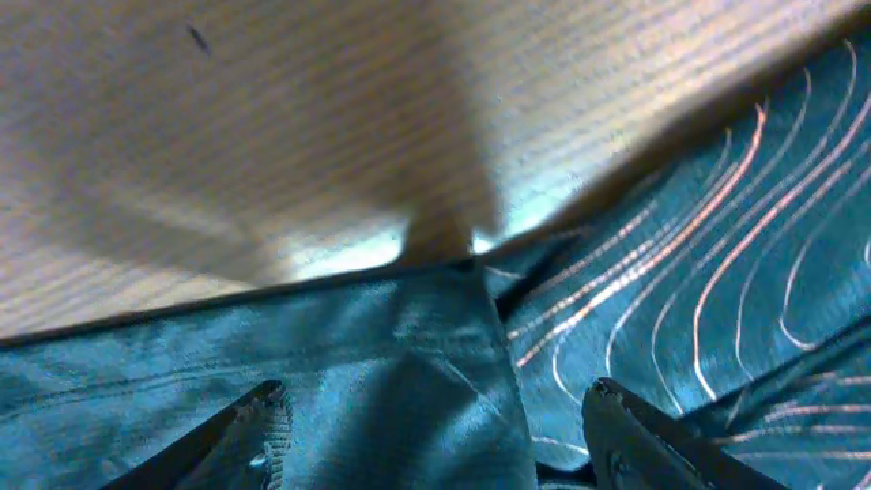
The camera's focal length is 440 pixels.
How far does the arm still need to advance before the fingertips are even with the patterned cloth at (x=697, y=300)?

The patterned cloth at (x=697, y=300) is 2.9 centimetres ahead.

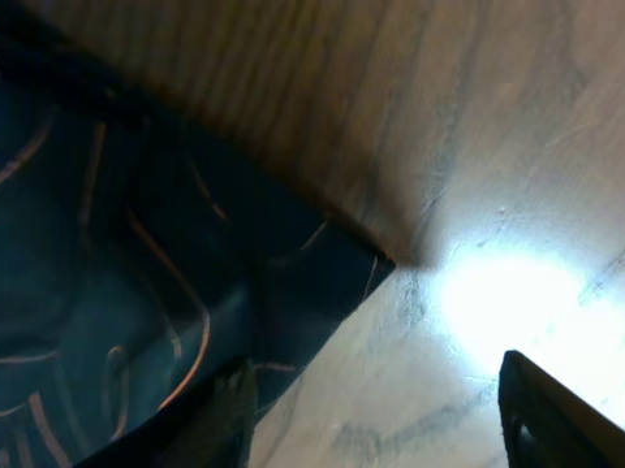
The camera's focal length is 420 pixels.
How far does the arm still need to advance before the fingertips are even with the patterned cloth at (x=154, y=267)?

The patterned cloth at (x=154, y=267) is 2.6 centimetres ahead.

